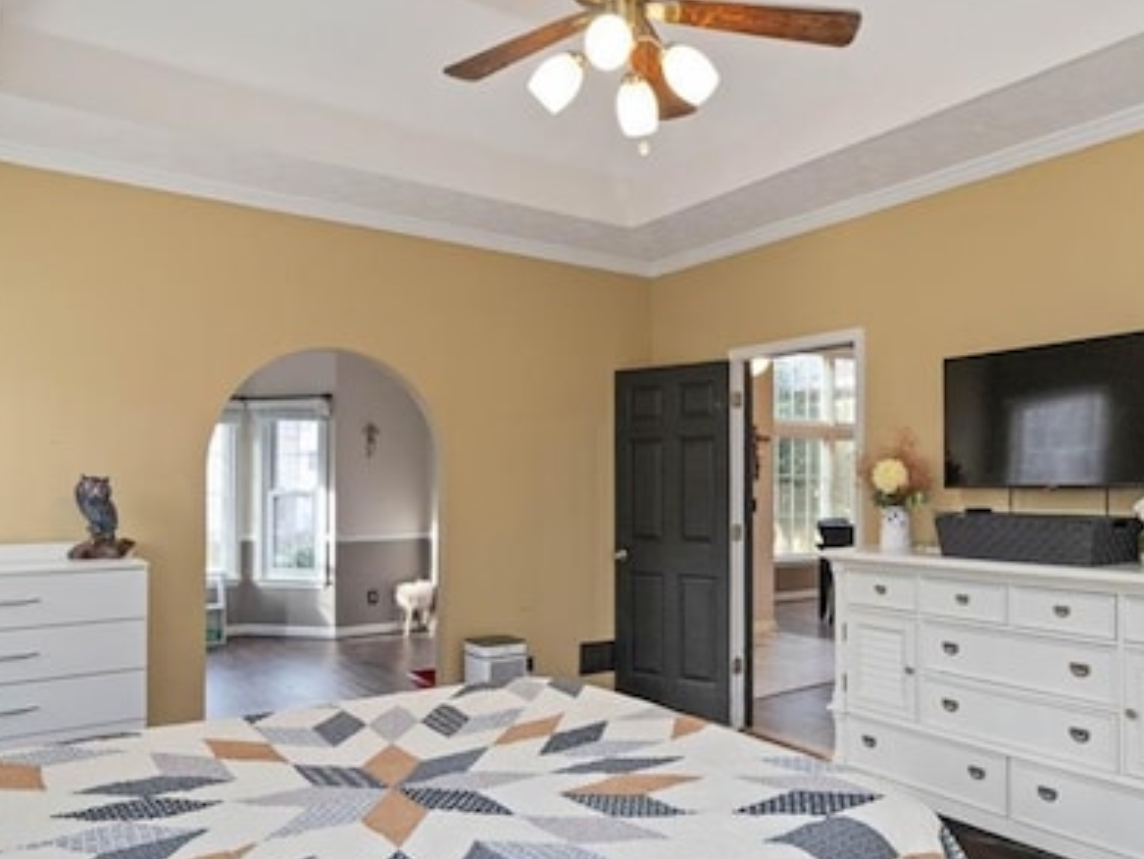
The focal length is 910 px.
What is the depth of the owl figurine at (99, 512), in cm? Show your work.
Opposite edges: (101, 475), (101, 559)
Physical span ≈ 34.8 cm
Apparent span = 559 - 475 = 84 px
Distance = focal length * physical span / apparent span = 910 * 34.8 / 84 = 377.0 cm
